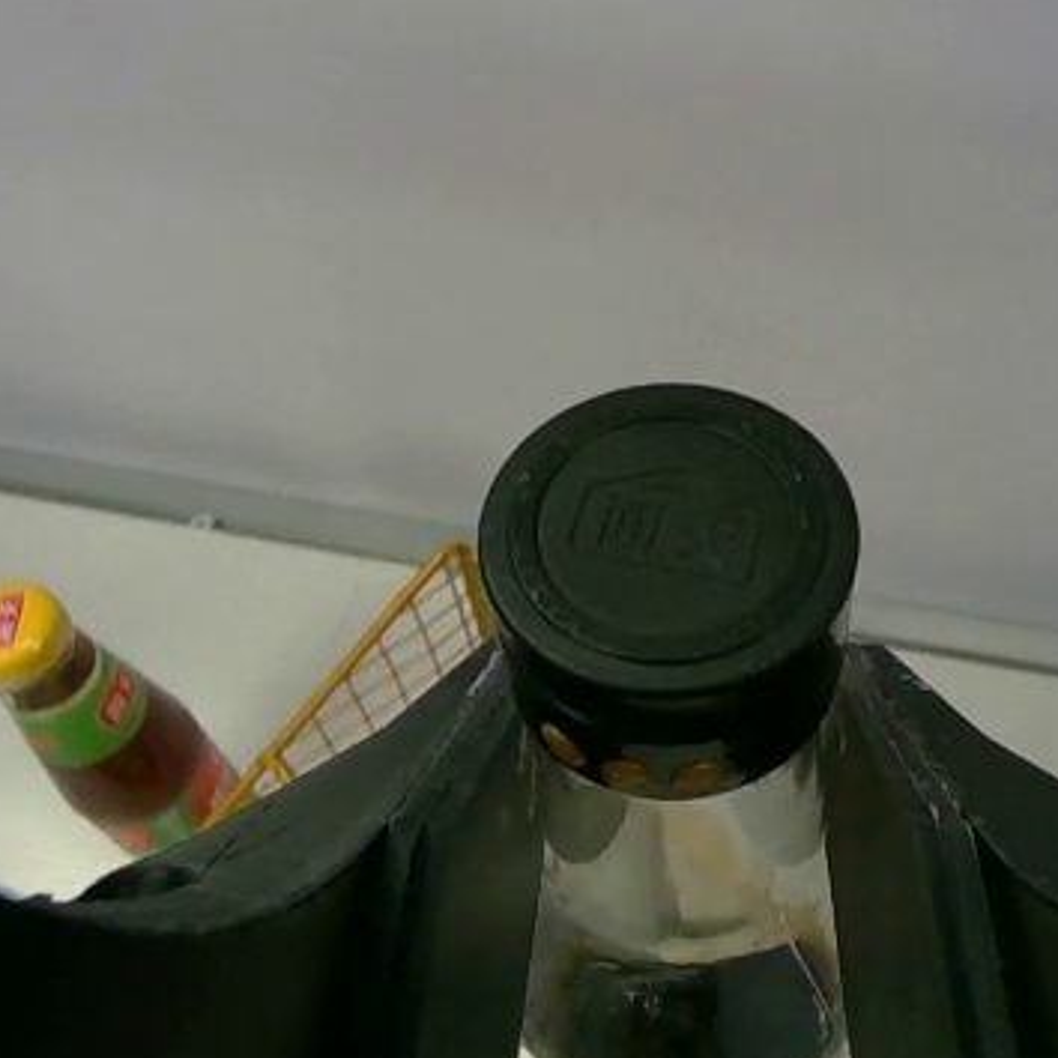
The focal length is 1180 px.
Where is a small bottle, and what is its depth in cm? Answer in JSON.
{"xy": [132, 760], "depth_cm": 41.2}
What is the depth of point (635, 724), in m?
0.095
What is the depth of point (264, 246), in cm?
49.5
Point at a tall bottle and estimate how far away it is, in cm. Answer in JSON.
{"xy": [670, 533], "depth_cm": 9.7}
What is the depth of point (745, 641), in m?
0.092
